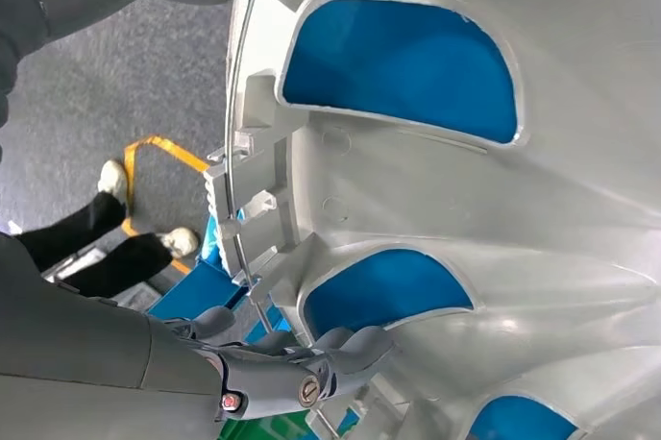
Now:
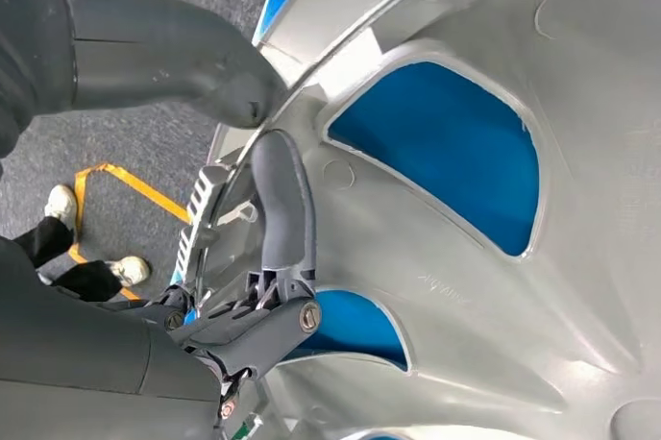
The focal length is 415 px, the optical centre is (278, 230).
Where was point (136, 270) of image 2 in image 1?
[186, 241]
